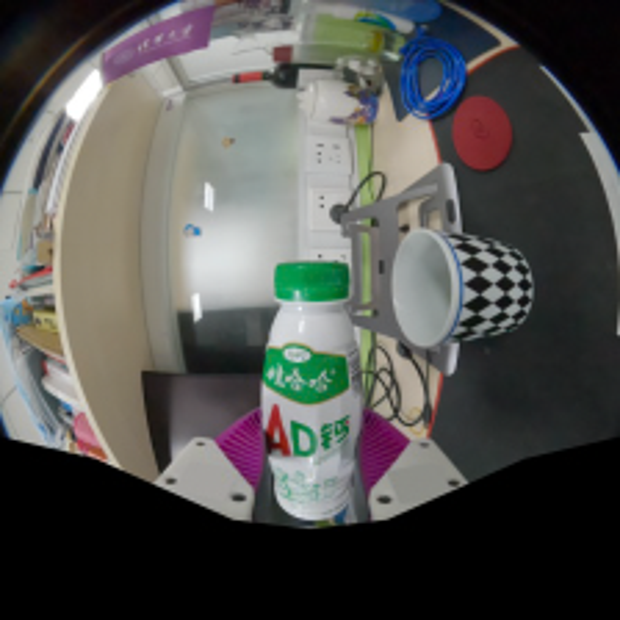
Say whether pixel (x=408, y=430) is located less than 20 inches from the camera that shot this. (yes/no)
Yes
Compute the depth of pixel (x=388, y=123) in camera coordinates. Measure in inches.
Roughly 12.1 inches from the viewpoint.
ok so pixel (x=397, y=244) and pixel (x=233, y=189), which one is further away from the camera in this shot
The farther one is pixel (x=233, y=189).
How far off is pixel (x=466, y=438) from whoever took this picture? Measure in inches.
Approximately 7.8 inches.
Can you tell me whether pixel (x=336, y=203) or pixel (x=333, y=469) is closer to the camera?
Pixel (x=333, y=469) is in front.
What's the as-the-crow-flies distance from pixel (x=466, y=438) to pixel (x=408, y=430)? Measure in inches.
They're about 5.6 inches apart.
